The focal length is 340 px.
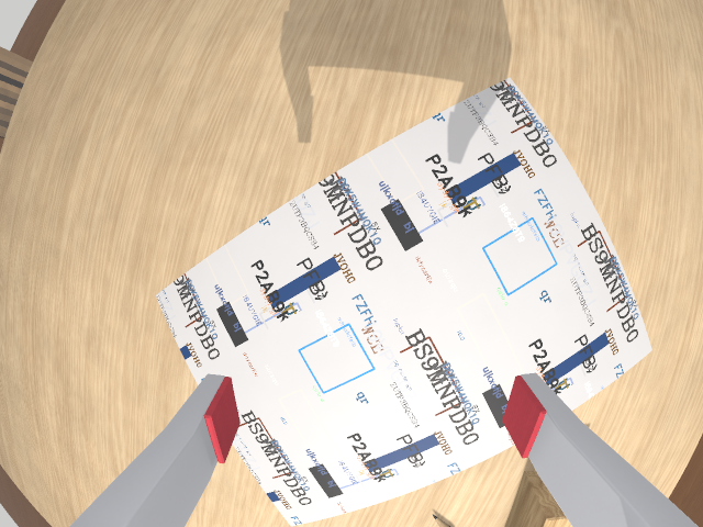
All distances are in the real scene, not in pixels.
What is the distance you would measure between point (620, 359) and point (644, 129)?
162 millimetres

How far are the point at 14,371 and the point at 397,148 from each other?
21.28 inches

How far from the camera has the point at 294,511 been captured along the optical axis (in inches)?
8.26

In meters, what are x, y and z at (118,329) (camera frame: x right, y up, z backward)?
(-0.198, -0.056, -0.240)

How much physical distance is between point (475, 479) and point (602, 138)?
243 millimetres

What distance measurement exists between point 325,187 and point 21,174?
0.42m

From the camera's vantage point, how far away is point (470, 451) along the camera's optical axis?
18.8cm

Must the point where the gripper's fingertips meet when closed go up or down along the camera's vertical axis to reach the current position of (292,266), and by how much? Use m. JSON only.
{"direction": "up", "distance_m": 0.033}

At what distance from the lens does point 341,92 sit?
206 millimetres

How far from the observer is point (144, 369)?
0.768 feet

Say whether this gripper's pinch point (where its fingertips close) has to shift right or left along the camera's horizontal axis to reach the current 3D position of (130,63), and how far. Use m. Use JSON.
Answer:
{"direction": "left", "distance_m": 0.223}

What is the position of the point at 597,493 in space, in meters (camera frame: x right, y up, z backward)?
(0.044, -0.042, -0.040)

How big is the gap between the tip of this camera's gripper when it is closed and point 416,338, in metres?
0.12

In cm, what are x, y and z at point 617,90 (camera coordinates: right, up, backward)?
(19.1, 12.4, -17.0)

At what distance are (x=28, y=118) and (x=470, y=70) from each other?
0.54m

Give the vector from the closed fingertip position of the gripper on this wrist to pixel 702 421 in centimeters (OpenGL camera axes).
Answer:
(28.0, -9.4, -7.3)

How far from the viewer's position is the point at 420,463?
19.4cm

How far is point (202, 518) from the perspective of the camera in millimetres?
226

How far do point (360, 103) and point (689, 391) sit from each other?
32.5 cm

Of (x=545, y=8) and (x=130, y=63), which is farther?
(x=130, y=63)

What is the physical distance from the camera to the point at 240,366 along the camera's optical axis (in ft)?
0.71

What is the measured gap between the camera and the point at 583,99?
176 mm

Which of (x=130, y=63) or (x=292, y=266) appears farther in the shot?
(x=130, y=63)

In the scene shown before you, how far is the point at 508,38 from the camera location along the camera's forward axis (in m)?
0.18
